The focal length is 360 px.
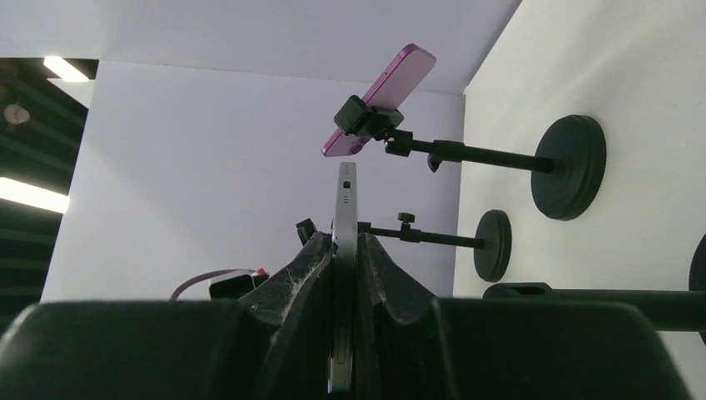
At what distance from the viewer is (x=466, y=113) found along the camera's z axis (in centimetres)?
82.6

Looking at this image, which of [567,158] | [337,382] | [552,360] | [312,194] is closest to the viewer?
[552,360]

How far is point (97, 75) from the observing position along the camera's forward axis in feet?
2.983

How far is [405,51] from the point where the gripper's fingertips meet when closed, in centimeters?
23.9

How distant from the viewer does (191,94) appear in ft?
2.960

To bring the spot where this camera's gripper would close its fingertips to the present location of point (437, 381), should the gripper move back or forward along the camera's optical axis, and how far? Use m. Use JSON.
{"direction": "back", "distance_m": 0.114}

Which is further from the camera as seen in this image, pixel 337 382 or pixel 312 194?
pixel 312 194

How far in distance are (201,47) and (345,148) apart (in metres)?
0.603

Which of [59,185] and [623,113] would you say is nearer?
[623,113]

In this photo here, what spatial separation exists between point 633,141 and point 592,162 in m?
0.039

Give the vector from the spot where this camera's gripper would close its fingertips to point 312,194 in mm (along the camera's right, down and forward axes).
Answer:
(-87, -27, 709)

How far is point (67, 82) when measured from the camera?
1092 millimetres

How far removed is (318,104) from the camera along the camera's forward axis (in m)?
0.905

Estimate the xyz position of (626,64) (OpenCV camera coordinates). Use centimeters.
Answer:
(24.8, -12.0, 31.9)

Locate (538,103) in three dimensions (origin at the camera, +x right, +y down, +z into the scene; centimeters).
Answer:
(25.3, -12.7, 48.0)

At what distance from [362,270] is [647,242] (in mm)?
277

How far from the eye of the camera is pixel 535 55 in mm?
507

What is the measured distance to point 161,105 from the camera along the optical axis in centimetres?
89.5

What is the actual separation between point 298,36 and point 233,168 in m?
0.340

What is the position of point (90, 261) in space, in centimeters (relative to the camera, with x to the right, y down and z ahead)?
(-59.9, 14.5, 82.0)

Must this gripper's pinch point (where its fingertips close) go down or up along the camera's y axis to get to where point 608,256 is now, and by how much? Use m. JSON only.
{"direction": "down", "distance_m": 0.032}

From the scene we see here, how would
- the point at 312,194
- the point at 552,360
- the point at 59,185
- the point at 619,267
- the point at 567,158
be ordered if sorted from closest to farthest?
the point at 552,360 < the point at 619,267 < the point at 567,158 < the point at 312,194 < the point at 59,185

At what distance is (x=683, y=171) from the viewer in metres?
0.248

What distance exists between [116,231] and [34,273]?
2643mm

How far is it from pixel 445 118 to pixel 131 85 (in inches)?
31.50

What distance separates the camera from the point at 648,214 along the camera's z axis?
0.897ft

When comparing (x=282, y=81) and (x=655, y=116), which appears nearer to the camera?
(x=655, y=116)
